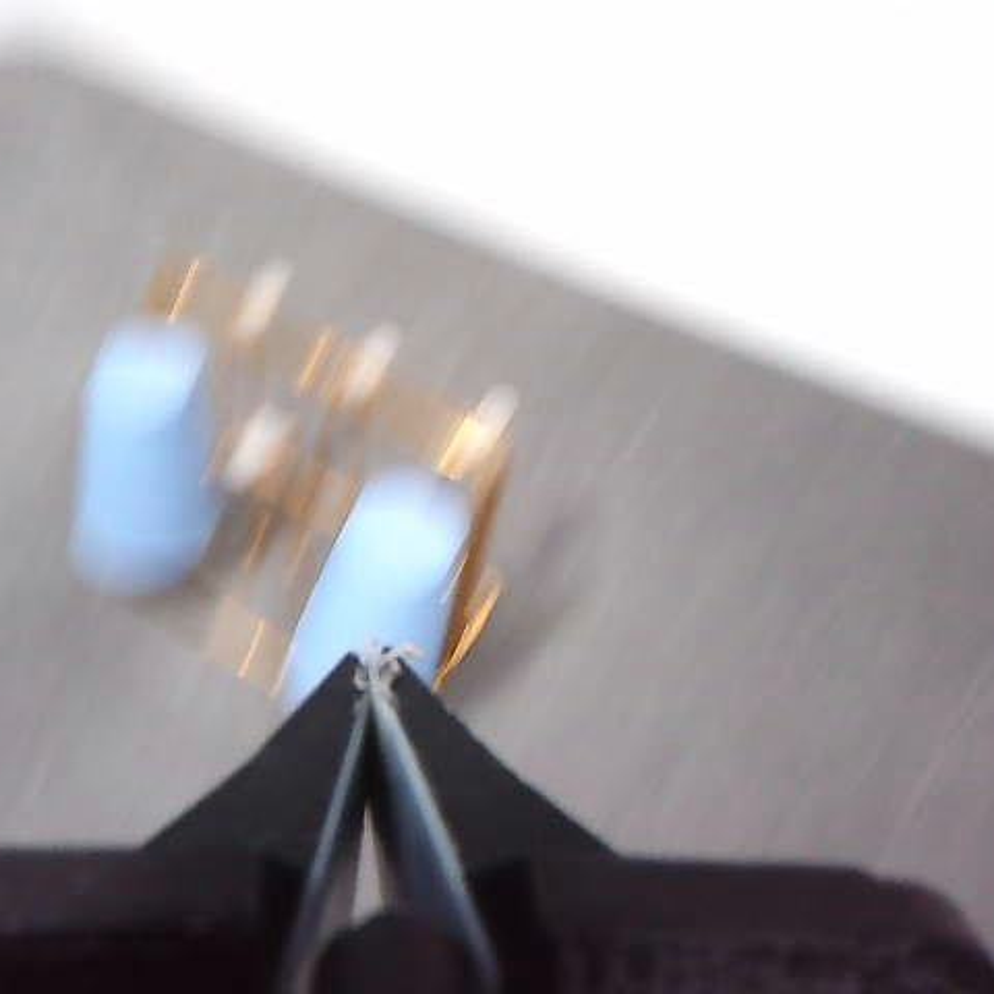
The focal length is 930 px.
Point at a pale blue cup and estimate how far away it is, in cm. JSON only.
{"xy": [145, 502], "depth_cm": 50.9}
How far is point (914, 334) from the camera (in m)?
0.78
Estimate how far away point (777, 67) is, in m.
0.71
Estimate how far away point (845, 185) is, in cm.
73.4
